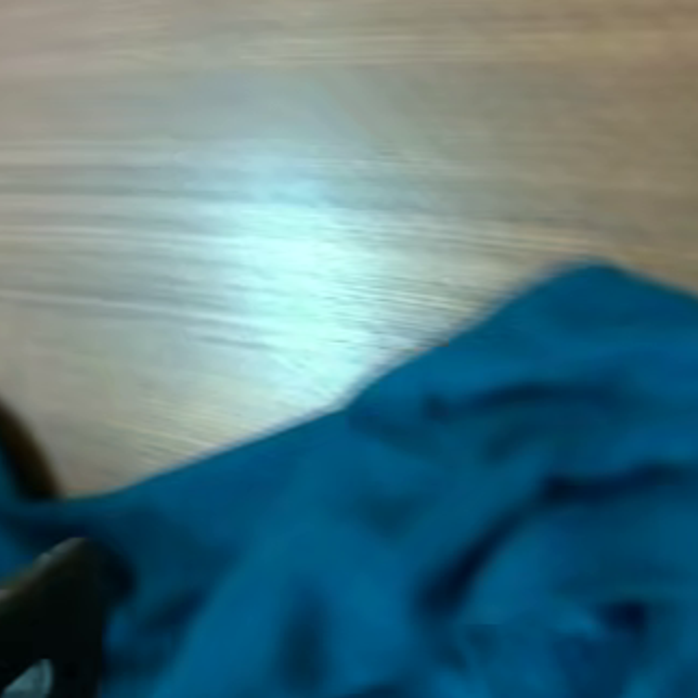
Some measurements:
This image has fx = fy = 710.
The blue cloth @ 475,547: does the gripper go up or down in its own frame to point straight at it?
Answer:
Down
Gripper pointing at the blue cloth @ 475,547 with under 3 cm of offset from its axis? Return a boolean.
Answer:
False
